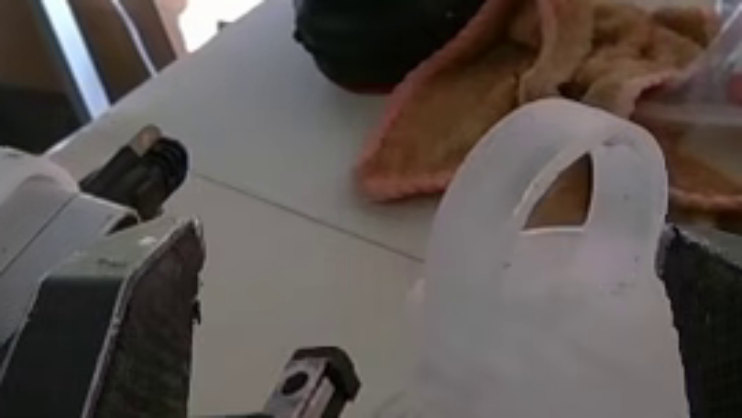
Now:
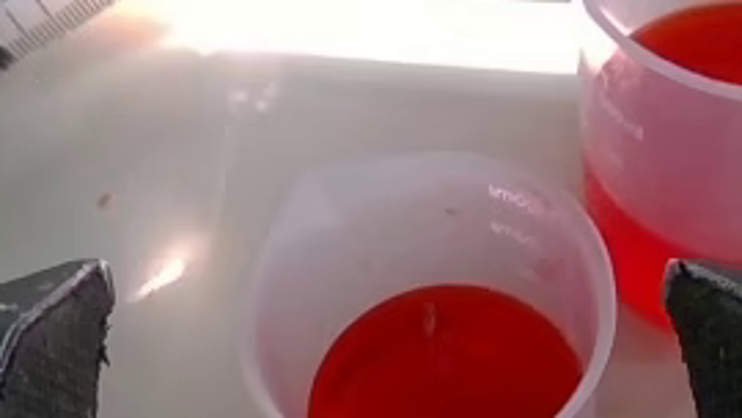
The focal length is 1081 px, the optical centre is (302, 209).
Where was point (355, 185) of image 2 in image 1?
out of view
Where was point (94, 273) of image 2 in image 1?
on the gripper
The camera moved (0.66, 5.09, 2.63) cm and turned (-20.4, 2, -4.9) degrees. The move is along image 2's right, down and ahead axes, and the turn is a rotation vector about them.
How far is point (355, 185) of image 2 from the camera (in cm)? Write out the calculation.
Same point in image 1: out of view, so can't triangulate
Estimated depth ≈ 24.2 cm
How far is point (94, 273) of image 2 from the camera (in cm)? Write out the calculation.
Same point in image 1: it moves with the camera, so can't triangulate
Estimated depth ≈ 9.8 cm
